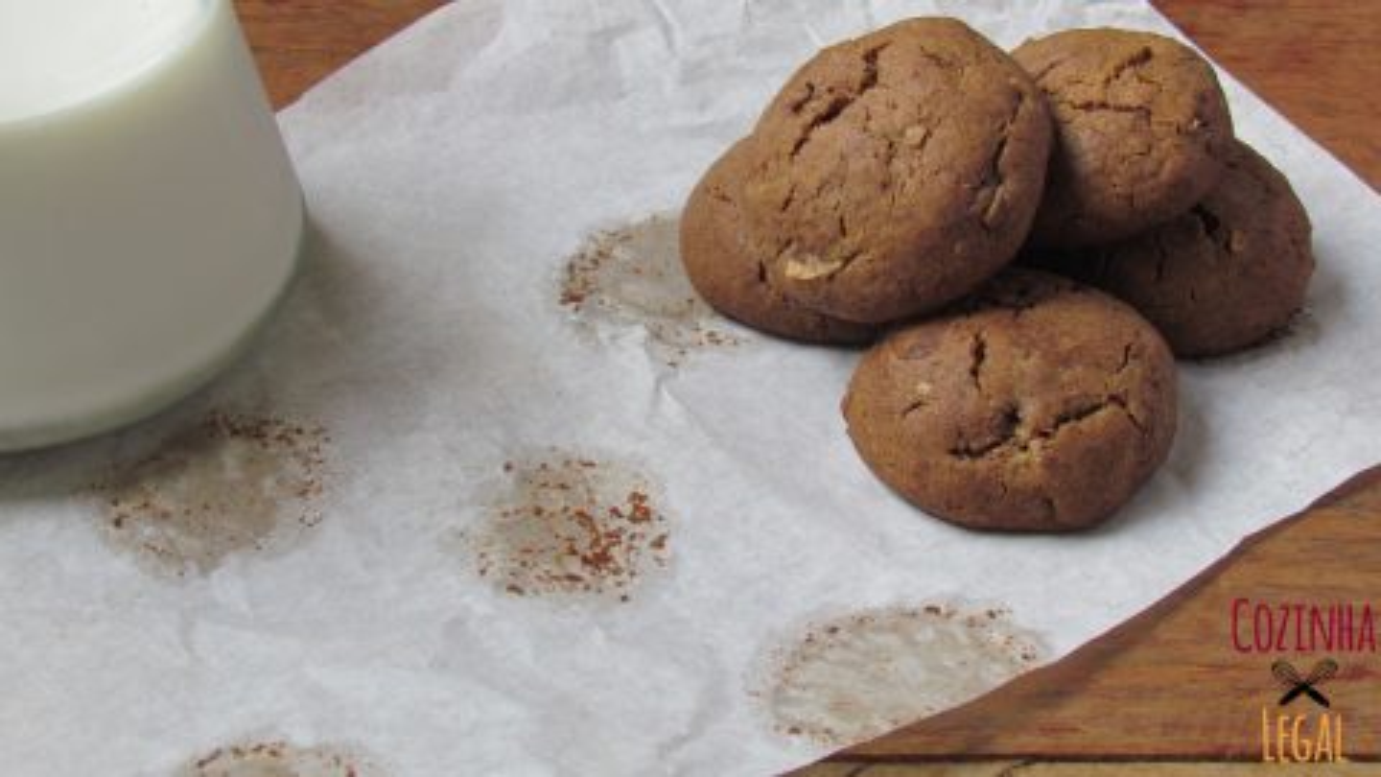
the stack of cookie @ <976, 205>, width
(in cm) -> 10.5 centimeters.
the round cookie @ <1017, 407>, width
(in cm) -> 5.5 centimeters.
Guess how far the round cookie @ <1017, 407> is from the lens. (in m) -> 0.445 meters.
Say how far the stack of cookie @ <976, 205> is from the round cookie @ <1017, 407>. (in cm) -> 3.4 centimeters.
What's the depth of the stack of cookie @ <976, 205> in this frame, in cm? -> 44.6 centimeters.
